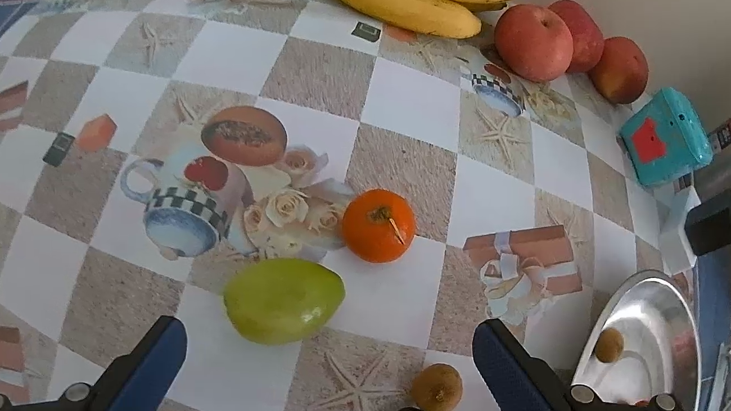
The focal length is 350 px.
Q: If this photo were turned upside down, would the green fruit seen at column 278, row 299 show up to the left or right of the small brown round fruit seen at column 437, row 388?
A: right
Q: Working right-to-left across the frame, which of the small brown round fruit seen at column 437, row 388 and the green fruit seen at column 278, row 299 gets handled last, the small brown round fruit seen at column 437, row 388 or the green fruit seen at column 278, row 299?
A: the green fruit
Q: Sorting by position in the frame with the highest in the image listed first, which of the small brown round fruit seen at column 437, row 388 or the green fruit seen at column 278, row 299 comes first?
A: the green fruit
